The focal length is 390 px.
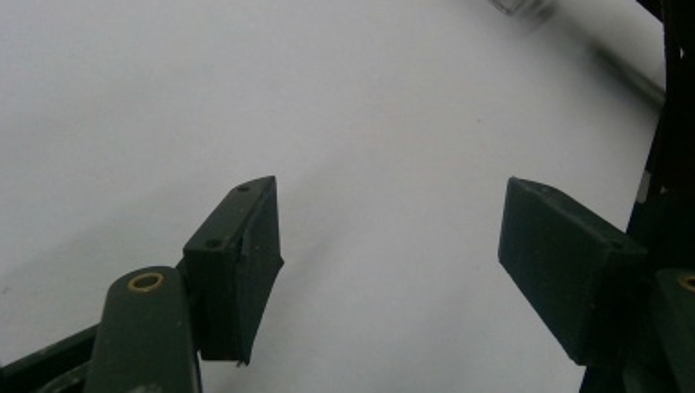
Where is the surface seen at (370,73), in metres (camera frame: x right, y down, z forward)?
(0.013, -0.070, 0.223)

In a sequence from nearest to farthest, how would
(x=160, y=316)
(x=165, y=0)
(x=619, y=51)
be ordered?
(x=160, y=316)
(x=165, y=0)
(x=619, y=51)

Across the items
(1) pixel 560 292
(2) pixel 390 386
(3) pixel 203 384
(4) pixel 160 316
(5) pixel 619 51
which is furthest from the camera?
(5) pixel 619 51

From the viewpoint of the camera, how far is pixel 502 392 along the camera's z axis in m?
0.16

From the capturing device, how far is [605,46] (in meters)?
0.36

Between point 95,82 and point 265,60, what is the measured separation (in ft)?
0.25

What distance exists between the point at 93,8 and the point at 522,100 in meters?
0.25

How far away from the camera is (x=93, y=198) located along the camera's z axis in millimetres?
139

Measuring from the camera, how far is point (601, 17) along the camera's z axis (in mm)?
382

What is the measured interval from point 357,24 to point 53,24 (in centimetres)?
15.3

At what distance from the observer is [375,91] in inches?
8.59

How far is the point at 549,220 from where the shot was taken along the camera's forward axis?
0.09 metres

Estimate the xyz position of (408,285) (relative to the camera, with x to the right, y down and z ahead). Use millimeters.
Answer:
(26, 38, 169)

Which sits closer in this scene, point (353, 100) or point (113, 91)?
point (113, 91)

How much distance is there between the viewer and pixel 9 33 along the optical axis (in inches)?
6.18

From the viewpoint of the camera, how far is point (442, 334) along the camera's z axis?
16.4 centimetres

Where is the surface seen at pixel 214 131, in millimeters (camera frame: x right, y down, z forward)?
(-57, -28, 170)

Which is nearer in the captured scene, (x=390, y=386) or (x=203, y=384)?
(x=203, y=384)

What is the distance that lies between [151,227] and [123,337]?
0.306 ft

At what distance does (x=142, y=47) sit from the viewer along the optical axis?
0.18 m

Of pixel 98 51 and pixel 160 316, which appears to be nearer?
pixel 160 316

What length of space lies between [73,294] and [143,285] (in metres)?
0.07

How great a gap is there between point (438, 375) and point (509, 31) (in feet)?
0.87
